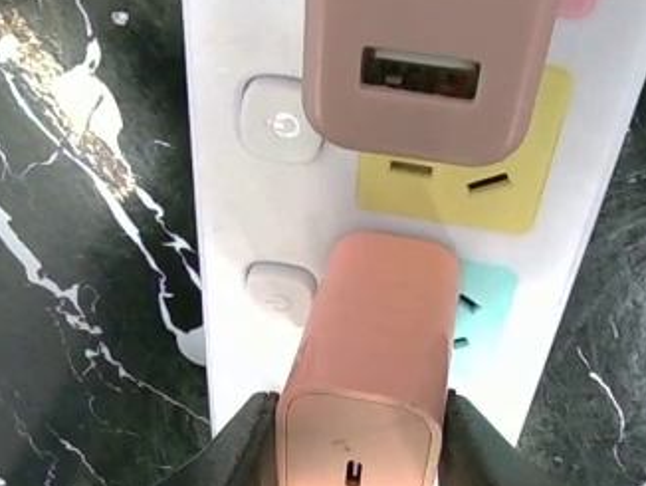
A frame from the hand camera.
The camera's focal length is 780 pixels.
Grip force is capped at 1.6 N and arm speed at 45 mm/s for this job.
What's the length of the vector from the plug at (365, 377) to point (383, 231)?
1.5 inches
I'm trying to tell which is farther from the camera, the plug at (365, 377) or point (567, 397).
point (567, 397)
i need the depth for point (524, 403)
6.9 inches
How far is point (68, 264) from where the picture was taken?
8.5 inches
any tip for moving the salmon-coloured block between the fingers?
hold by the sides, pull straight
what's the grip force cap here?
1.6 N
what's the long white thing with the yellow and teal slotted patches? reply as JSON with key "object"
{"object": "power strip"}
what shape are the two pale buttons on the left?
rounded squares
